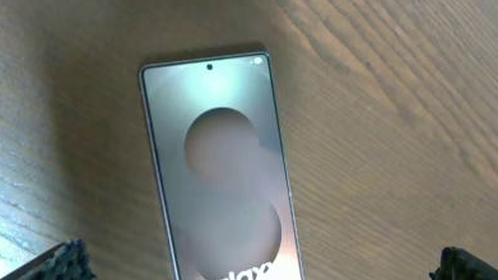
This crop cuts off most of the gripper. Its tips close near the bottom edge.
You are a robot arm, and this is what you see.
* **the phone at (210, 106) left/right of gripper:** left
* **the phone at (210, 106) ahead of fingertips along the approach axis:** 140 mm
